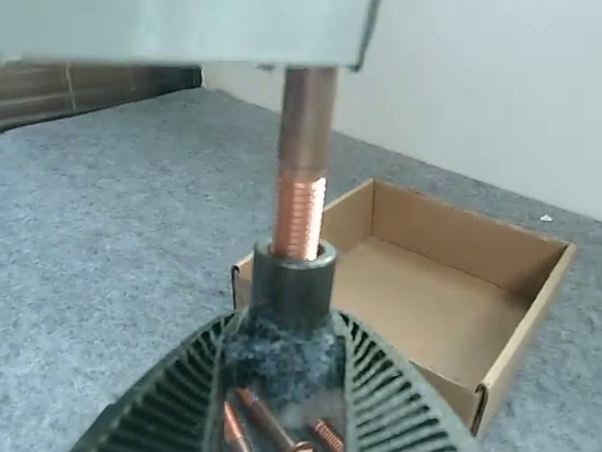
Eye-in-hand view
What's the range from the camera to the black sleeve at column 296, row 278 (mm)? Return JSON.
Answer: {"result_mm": 102}
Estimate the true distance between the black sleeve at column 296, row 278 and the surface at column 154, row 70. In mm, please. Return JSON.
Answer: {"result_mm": 703}
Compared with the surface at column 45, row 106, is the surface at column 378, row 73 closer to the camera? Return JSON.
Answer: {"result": true}
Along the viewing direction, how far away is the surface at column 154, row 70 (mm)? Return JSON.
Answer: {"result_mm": 730}
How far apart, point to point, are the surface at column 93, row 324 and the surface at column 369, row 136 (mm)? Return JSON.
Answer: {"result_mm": 377}
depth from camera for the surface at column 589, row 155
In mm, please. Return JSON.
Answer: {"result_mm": 424}
